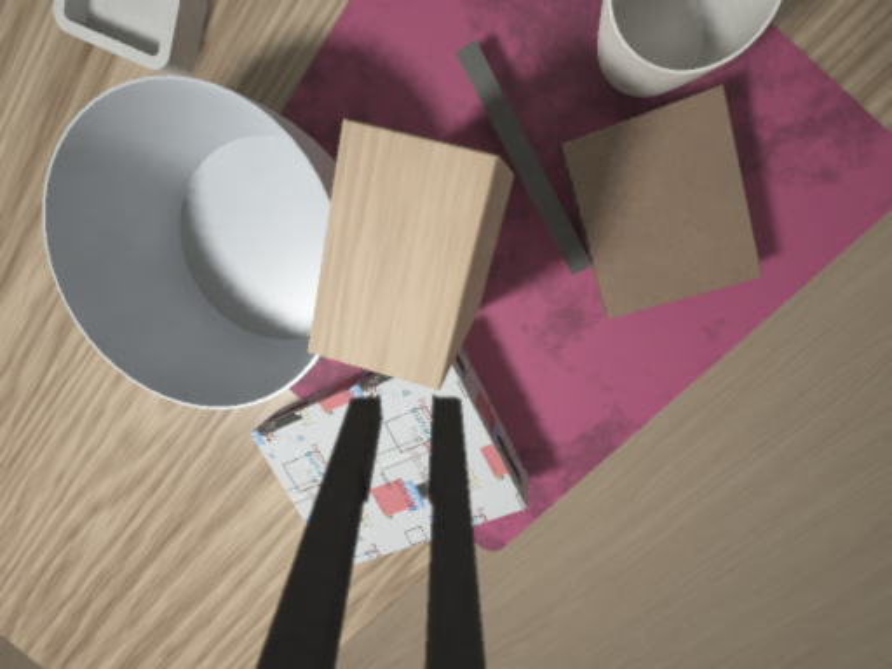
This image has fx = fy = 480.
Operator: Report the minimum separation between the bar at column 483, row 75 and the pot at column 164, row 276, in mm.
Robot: 108 millimeters
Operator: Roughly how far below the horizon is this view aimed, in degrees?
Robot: 71°
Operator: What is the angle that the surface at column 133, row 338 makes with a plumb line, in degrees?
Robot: 5°
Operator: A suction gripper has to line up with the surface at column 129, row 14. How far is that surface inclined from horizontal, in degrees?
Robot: 0°
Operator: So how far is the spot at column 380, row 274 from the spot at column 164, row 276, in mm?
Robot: 283 millimeters
